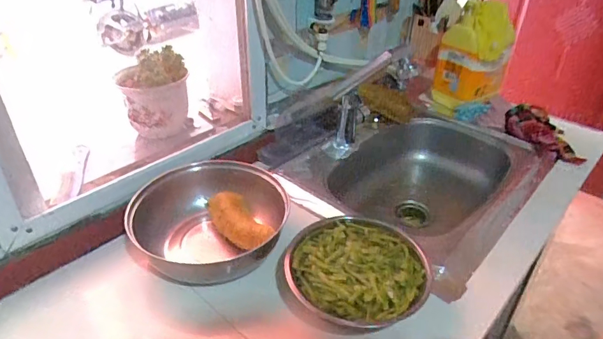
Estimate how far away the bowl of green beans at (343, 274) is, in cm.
68.8
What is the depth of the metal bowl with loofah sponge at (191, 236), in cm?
77.5
